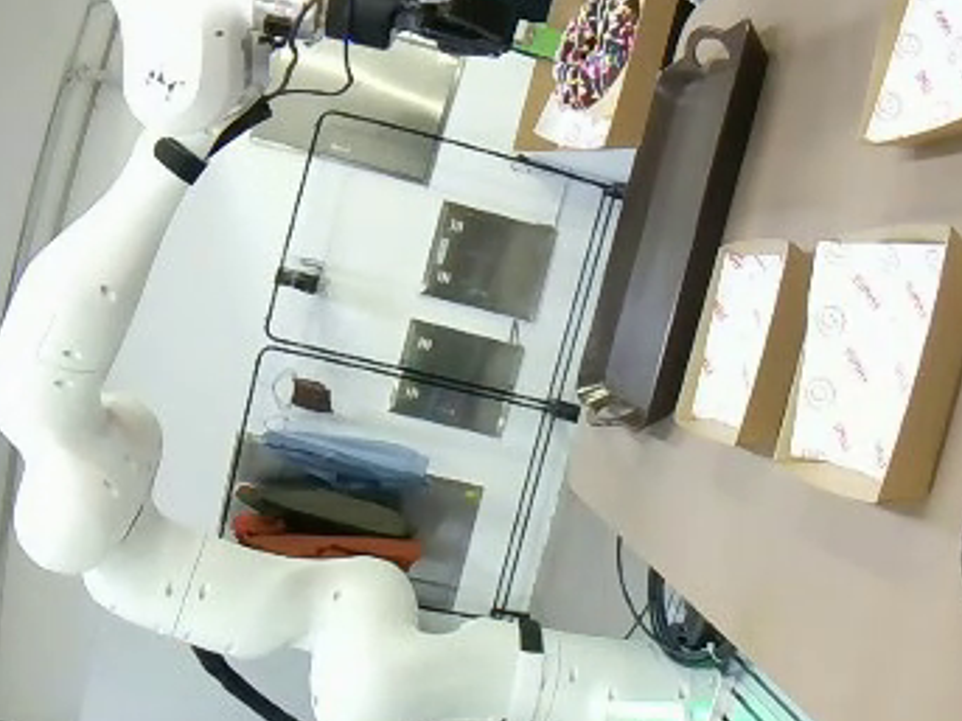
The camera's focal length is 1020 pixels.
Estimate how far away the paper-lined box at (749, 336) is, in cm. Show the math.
Real size: about 14.5 cm
Endpoints: (723, 441), (773, 242)
Apparent size = sqrt((773 - 723)^2 + (441 - 242)^2) = 205 px
Distance from the camera = focal length * real size / apparent size = 1020 * 14.5 / 205 = 72.1 cm
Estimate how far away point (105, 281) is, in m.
0.671
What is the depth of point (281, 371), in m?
4.215
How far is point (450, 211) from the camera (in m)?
4.249
